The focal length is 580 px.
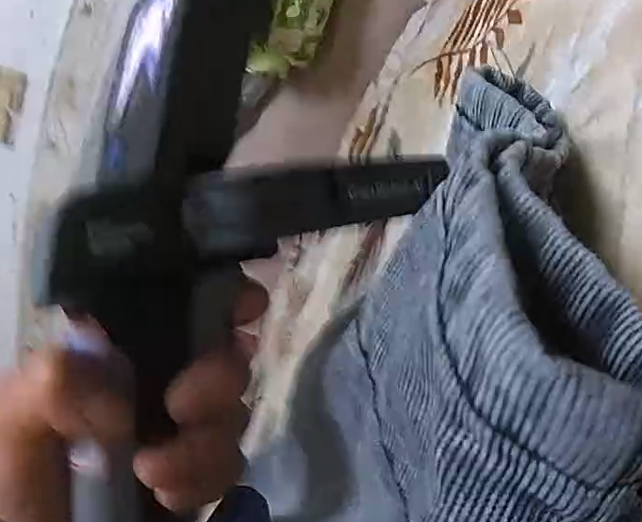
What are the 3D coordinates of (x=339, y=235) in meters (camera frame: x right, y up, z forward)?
(0.017, 0.024, 0.539)

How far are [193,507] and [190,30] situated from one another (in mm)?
145

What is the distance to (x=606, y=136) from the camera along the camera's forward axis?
0.476 ft

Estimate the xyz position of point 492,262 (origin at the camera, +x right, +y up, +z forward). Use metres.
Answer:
(0.031, 0.000, 0.101)

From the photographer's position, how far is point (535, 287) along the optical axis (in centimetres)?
10.9

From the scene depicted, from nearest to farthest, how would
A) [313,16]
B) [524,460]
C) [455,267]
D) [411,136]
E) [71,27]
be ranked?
1. [524,460]
2. [455,267]
3. [411,136]
4. [313,16]
5. [71,27]

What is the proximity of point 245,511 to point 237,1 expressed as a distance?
12.9 cm

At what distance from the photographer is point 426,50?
470 millimetres

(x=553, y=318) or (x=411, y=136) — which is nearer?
(x=553, y=318)

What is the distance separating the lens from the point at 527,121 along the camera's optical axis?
147 mm

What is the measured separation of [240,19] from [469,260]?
9.8 centimetres

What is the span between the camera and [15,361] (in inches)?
58.39

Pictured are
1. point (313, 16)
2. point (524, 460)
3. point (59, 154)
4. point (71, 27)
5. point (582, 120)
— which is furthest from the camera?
point (59, 154)

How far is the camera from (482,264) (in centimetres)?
10.3

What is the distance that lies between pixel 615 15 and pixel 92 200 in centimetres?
17.0

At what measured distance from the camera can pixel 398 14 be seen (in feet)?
2.261

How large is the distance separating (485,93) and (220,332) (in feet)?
0.355

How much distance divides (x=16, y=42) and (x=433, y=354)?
4.124 feet

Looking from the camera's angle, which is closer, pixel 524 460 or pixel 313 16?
pixel 524 460

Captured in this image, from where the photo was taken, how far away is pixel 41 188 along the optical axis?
1.212m

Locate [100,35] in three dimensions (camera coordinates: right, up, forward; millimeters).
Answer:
(-453, 450, 1034)

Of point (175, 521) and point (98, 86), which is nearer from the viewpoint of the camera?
point (175, 521)

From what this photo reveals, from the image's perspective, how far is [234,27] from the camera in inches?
5.98
